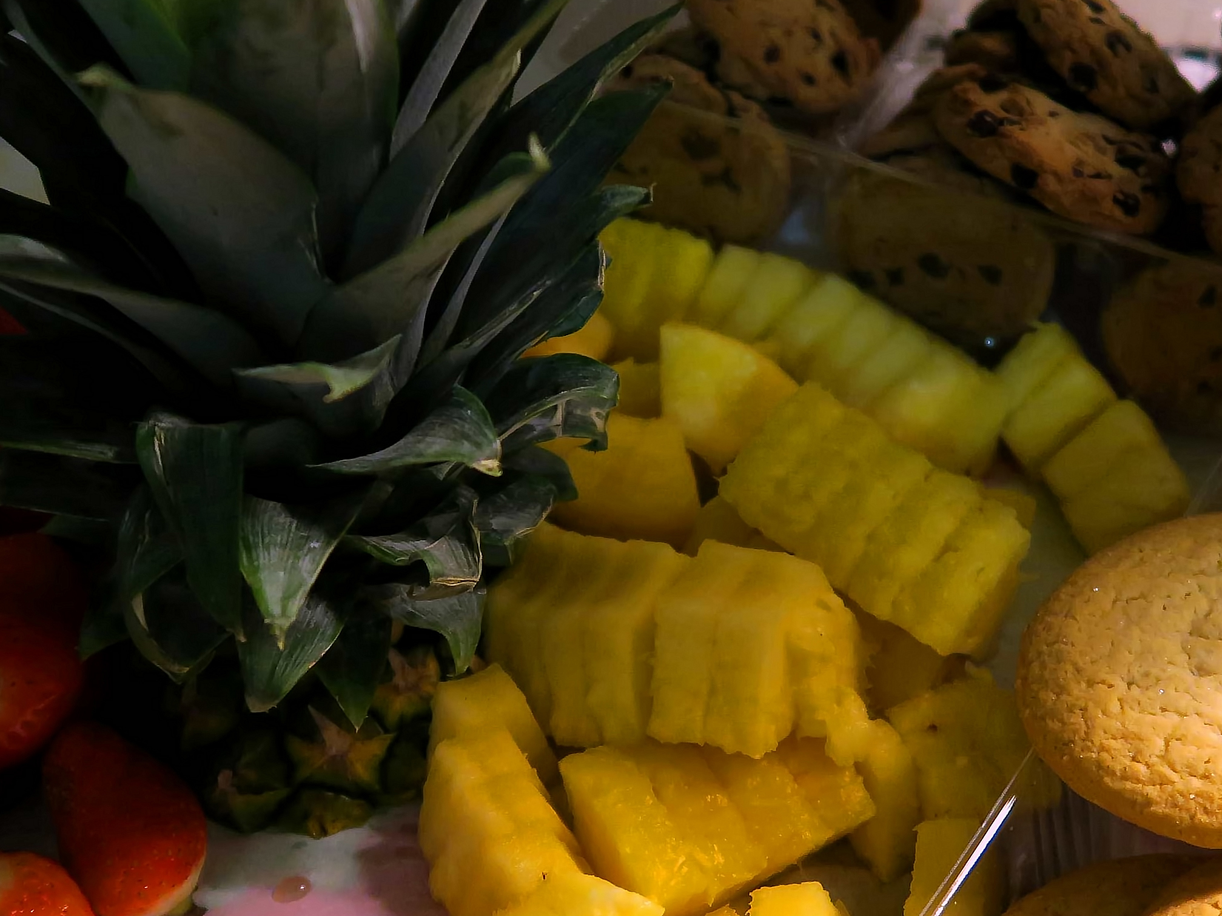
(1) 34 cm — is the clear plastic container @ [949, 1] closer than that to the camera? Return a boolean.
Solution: false
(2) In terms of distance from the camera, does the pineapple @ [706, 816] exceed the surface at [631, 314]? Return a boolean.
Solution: false
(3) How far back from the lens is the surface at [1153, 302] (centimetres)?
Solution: 37.8
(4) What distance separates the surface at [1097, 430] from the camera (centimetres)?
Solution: 37.6
